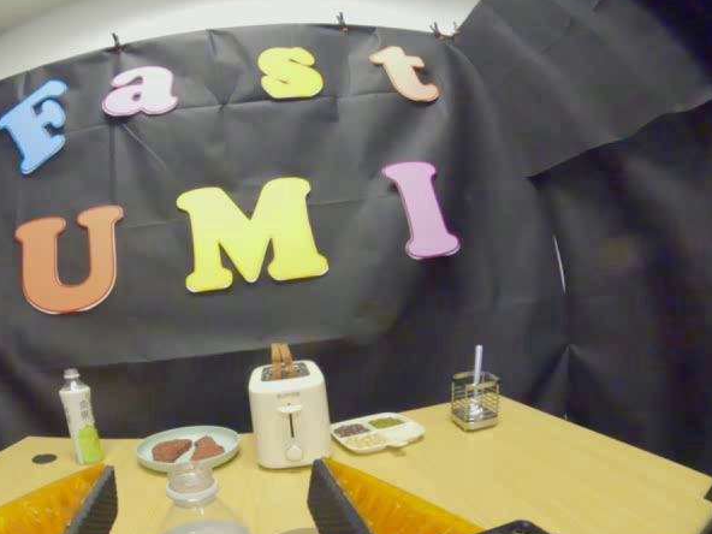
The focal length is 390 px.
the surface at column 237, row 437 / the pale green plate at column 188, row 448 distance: 97 millimeters
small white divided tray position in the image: column 377, row 433
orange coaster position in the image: no orange coaster in view
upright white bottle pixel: column 82, row 417
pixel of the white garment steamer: not in frame
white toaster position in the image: column 289, row 413
